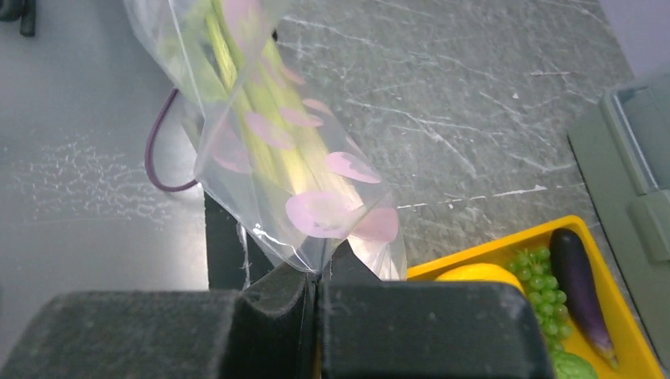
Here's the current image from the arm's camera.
Q1. depth of point (113, 261)
(1) 1.01 meters
(2) 0.48 meters
(3) 2.16 meters
A1. 2

Q2. Camera-to-point (613, 306) range?
(1) 0.93 meters
(2) 0.46 meters
A2. 2

Q3. How far apart, point to point, are point (178, 263) and point (18, 308)?
(1) 0.12 meters
(2) 0.20 meters
A3. 2

Q4. please estimate depth for point (625, 271)
(1) 0.26 meters
(2) 0.13 meters
(3) 1.04 meters
(4) 0.52 meters
A4. 4

Q5. If I'm looking through this camera, how far away is point (18, 308)?
(1) 0.45 meters
(2) 0.28 meters
A5. 1

Q6. What is the true 3D distance from point (113, 261) to point (442, 122)?
(1) 0.55 meters
(2) 0.37 meters
A6. 1

